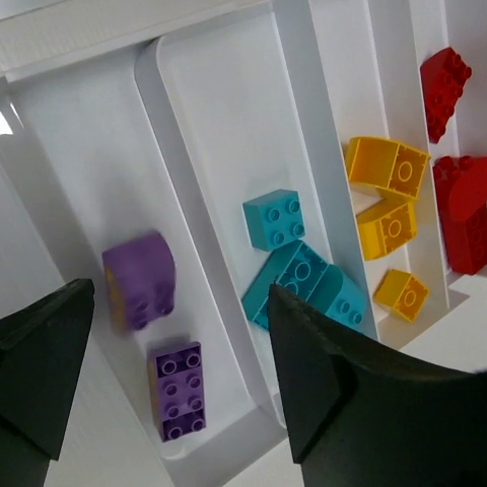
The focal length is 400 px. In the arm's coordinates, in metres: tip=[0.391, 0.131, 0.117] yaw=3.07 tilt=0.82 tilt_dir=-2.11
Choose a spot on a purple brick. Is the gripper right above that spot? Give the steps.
Purple brick: at (138, 266)
Spot straight below the gripper: (125, 258)
Gap right in the picture ≈ 0.005 m
Gap up in the picture ≈ -0.005 m
Picture right, in the arm's axes = (cos(yaw), sin(yaw)) = (cos(3.07), sin(3.07)) = (-0.997, 0.072)
Picture up, in the arm's axes = (-sin(yaw), cos(yaw)) = (-0.072, -0.997)
Move = gap right × picture right + gap up × picture up = 0.005 × (-0.997, 0.072) + (-0.005) × (-0.072, -0.997) = (-0.005, 0.005) m
New position = tip + move = (0.391, 0.131) + (-0.005, 0.005) = (0.386, 0.136) m
Length of the move = √((-0.005)² + 0.005²) = 0.007 m
Lined up (within 0.02 m)? 0.007 < 0.02, so yes
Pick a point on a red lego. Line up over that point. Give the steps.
Red lego: at (465, 180)
Spot straight below the gripper: (125, 258)
Gap right in the picture ≈ 0.272 m
Gap up in the picture ≈ 0.044 m
Picture right, in the arm's axes = (cos(yaw), sin(yaw)) = (cos(3.07), sin(3.07)) = (-0.997, 0.072)
Picture up, in the arm's axes = (-sin(yaw), cos(yaw)) = (-0.072, -0.997)
Move = gap right × picture right + gap up × picture up = 0.272 × (-0.997, 0.072) + 0.044 × (-0.072, -0.997) = (-0.274, -0.024) m
New position = tip + move = (0.391, 0.131) + (-0.274, -0.024) = (0.117, 0.107) m
Length of the move = √((-0.274)² + (-0.024)²) = 0.275 m
Lined up to begin with (within 0.02 m)? 0.275 ≥ 0.02, so no
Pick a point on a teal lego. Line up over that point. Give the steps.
Teal lego: at (273, 215)
Spot straight below the gripper: (125, 258)
Gap right in the picture ≈ 0.100 m
Gap up in the picture ≈ 0.018 m
Picture right, in the arm's axes = (cos(yaw), sin(yaw)) = (cos(3.07), sin(3.07)) = (-0.997, 0.072)
Picture up, in the arm's axes = (-sin(yaw), cos(yaw)) = (-0.072, -0.997)
Move = gap right × picture right + gap up × picture up = 0.100 × (-0.997, 0.072) + 0.018 × (-0.072, -0.997) = (-0.101, -0.011) m
New position = tip + move = (0.391, 0.131) + (-0.101, -0.011) = (0.290, 0.120) m
Length of the move = √((-0.101)² + (-0.011)²) = 0.102 m
Lined up to begin with (within 0.02 m)? 0.102 ≥ 0.02, so no
